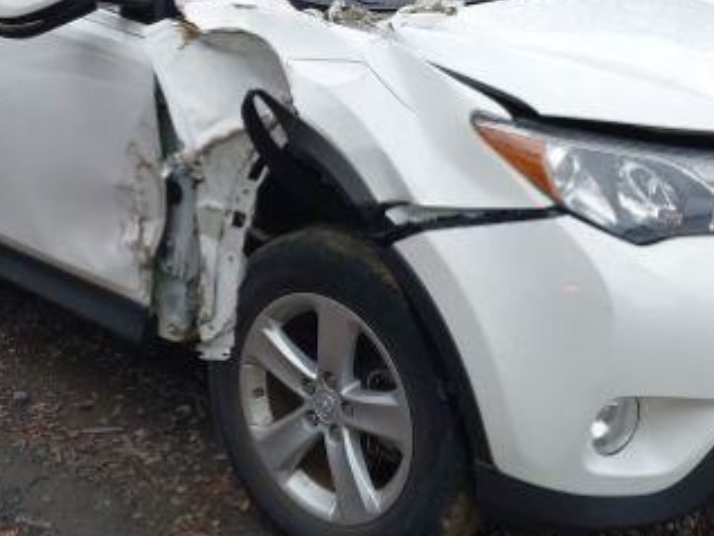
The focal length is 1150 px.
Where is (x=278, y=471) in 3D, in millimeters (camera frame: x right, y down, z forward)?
(-182, 468, 2712)

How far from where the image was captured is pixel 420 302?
2264 mm

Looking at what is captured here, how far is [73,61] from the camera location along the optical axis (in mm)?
2906

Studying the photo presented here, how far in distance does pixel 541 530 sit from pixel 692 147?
31.3 inches

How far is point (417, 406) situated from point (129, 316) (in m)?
0.95

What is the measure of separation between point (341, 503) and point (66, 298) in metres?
1.03

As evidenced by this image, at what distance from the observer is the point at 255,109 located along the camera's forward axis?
249 cm

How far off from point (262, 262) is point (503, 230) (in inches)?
25.3

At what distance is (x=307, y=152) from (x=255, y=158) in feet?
0.73

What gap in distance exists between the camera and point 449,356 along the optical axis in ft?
7.39

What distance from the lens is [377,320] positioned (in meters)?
2.34

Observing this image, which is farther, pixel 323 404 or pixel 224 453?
pixel 224 453

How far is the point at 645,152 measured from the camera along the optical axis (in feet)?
7.20

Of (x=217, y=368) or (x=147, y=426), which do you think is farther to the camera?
(x=147, y=426)

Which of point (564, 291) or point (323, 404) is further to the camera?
point (323, 404)

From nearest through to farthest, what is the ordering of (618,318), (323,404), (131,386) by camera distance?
1. (618,318)
2. (323,404)
3. (131,386)

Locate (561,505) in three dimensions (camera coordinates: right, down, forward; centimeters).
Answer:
(38, 44, 222)

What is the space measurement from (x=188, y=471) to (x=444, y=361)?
43.2 inches

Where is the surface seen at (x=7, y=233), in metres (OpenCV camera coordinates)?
(-1.00, -0.10, 3.29)

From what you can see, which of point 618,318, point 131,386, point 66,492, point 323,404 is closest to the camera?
point 618,318

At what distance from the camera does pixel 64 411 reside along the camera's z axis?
11.3 ft

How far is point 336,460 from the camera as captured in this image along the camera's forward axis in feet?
8.46

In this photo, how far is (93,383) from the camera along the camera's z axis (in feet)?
11.8
